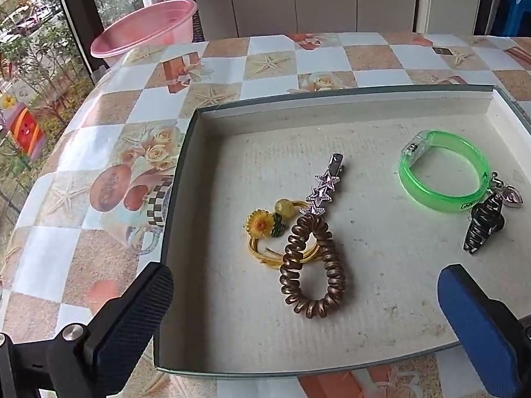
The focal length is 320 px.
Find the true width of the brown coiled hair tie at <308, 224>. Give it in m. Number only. 0.036
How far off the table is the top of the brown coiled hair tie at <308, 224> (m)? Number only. 0.021
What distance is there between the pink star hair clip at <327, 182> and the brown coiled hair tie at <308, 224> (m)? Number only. 0.043
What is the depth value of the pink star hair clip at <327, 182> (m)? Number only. 0.225
